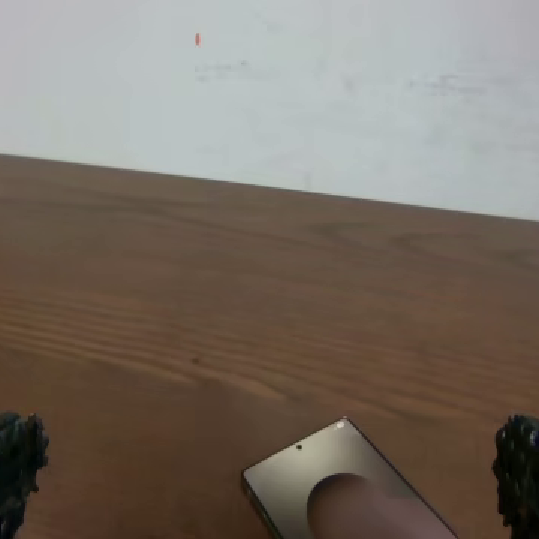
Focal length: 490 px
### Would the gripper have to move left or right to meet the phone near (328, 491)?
right

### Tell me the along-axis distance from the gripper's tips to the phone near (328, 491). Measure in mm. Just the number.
105

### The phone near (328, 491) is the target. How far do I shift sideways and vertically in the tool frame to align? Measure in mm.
right 31, down 142

